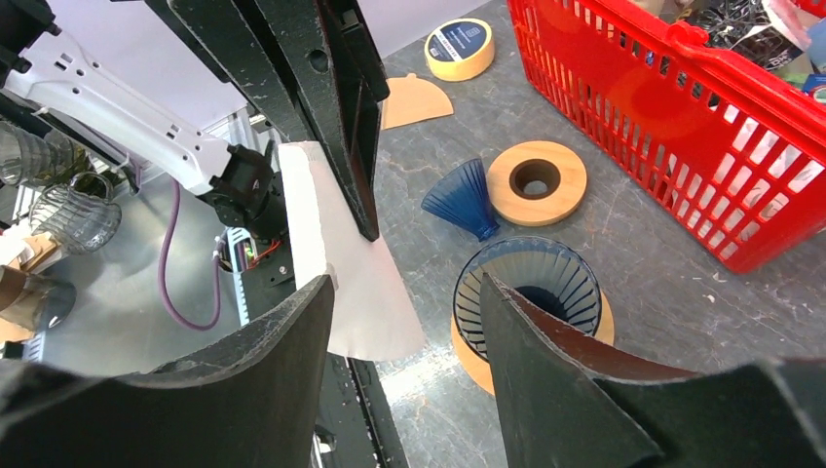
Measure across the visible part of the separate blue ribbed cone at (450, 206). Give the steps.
Real span ≈ 7.1 cm
Endpoints: (430, 212), (488, 197)
Span in pixels = √((488 - 430)² + (212 - 197)²) = 60 px
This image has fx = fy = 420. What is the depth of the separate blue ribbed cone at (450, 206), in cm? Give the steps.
Distance from the camera = focal length · real span / span in pixels = 420 · 7.1 / 60 = 49.7 cm
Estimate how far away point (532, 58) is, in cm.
55.0
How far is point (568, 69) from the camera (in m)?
0.47
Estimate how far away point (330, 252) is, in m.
0.17
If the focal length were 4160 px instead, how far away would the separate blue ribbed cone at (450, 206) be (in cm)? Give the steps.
Distance from the camera = focal length · real span / span in pixels = 4160 · 7.1 / 60 = 492.3 cm
